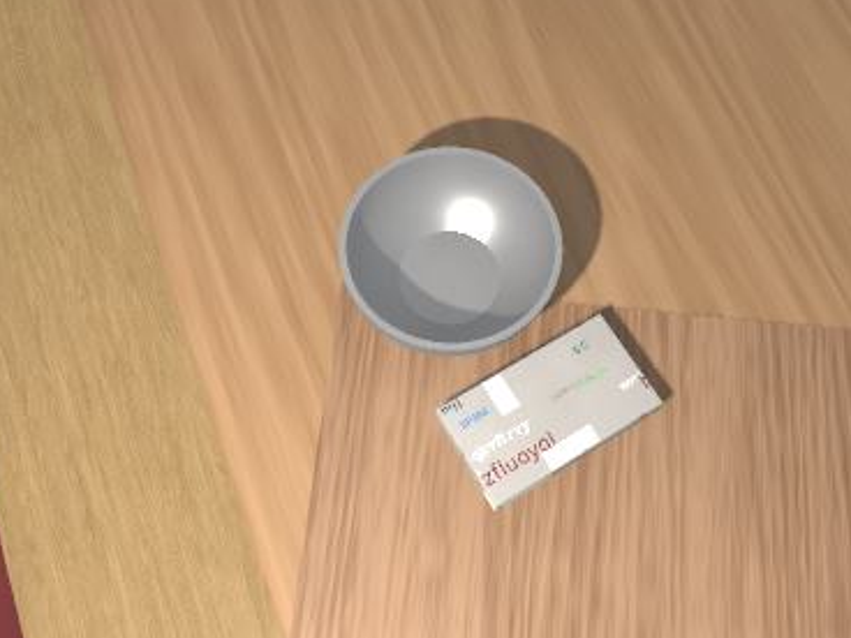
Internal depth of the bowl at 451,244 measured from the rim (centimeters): 4
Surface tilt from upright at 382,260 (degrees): 49
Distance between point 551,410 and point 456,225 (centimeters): 11
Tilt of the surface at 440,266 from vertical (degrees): 90
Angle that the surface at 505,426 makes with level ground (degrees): 0
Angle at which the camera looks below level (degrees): 69
